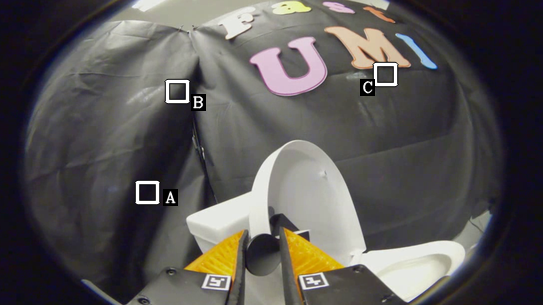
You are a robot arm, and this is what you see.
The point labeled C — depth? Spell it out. Forty-five centimetres
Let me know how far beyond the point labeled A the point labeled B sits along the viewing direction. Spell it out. Nineteen centimetres
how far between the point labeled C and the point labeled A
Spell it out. Ninety-seven centimetres
